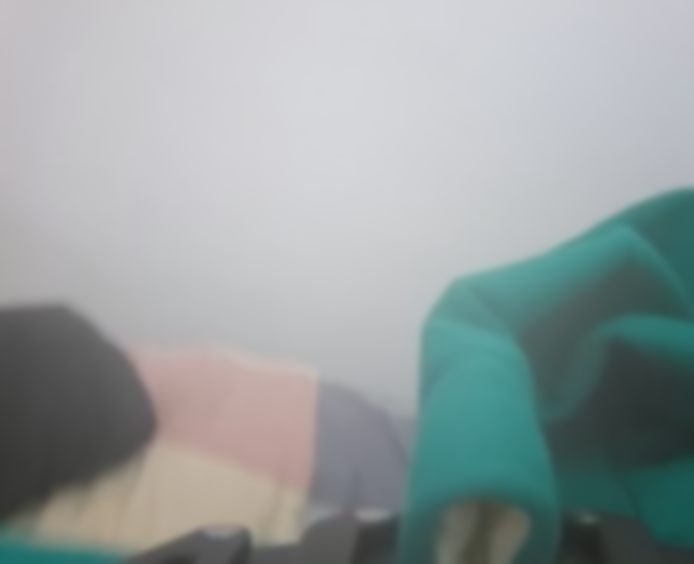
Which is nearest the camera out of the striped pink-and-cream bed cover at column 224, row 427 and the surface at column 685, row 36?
The striped pink-and-cream bed cover at column 224, row 427
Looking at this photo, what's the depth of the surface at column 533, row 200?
1.65m
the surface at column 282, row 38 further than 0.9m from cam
Yes
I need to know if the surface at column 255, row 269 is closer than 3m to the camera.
Yes
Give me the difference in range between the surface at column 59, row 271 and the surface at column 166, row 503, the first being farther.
1.15m
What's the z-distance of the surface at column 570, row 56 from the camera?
1.53m
